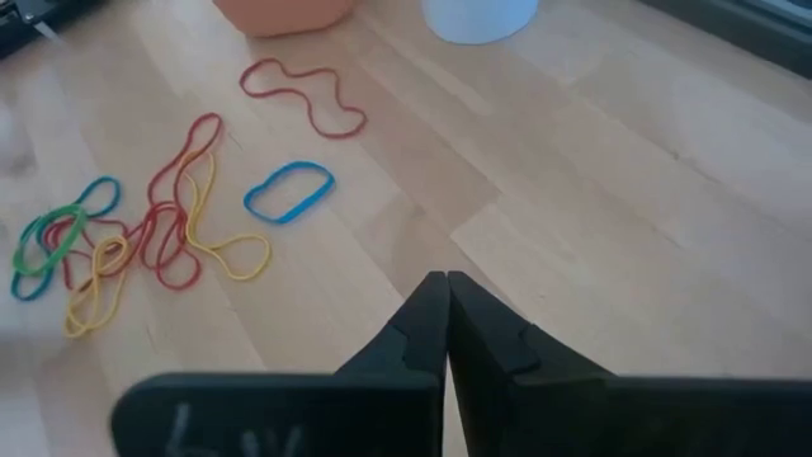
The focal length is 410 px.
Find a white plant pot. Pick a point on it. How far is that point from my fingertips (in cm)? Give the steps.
Where the fingertips would meet: at (443, 297), depth ~ 10.9 cm
White plant pot: at (466, 20), depth ~ 31.9 cm
Ahead = object depth - fingertip depth = 31.9 - 10.9 = 21.0 cm
Right of the fingertips ~ 3.8 cm
Down from the fingertips ~ -17.9 cm
Straight-line distance = sqrt(ahead**2 + right**2 + down**2) = sqrt(21.0**2 + 3.8**2 + (-17.9)**2) = 27.9 cm
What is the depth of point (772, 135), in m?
0.252
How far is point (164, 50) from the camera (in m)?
0.425
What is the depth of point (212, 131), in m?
0.356
